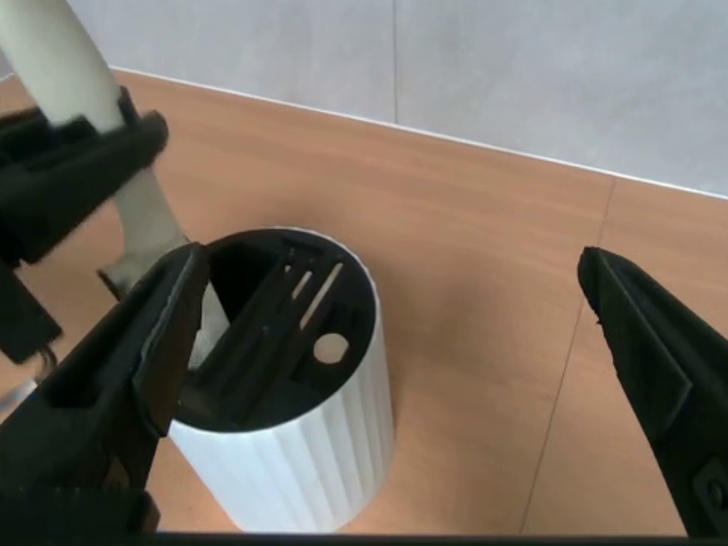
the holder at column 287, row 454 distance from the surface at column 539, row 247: 0.433 meters
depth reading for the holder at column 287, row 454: 0.272 meters
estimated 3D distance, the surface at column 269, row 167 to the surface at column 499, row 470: 0.517 meters
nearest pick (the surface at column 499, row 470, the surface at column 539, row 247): the surface at column 499, row 470
